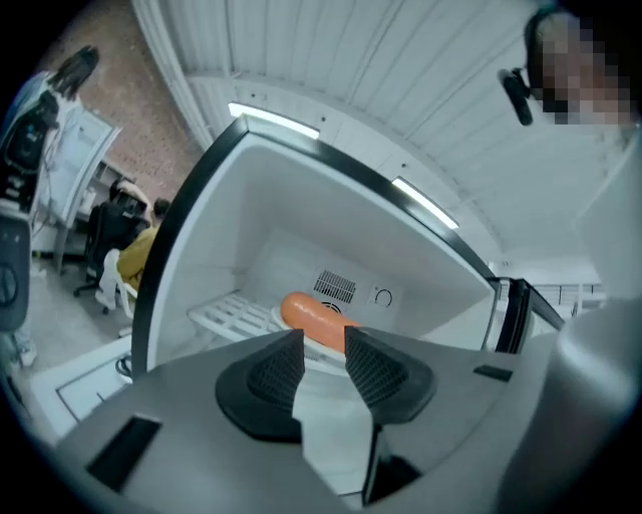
i need the depth for the surface at (260,223)
About 0.218 m
How far into the scene is the surface at (239,248), counting from the camera?
About 0.184 m
Is it the surface at (432,190) or the surface at (434,307) that's closer to the camera?
The surface at (434,307)
what depth is the surface at (262,162) at
About 0.114 m
whether the surface at (372,240) is farther from the viewer than the surface at (372,318)
Answer yes or no.
No
